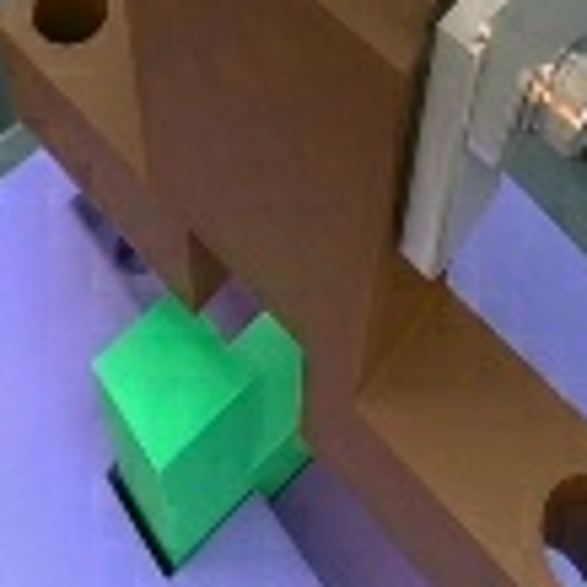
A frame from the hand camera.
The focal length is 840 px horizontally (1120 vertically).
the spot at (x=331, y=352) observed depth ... 16.2 cm.
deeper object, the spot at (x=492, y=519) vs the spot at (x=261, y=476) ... The spot at (x=261, y=476).
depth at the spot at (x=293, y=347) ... 27.0 cm.
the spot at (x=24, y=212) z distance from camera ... 30.1 cm.
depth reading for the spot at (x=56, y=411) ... 27.0 cm.
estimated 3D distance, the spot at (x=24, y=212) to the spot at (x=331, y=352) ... 17.6 cm.
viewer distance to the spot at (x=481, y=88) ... 11.1 cm.
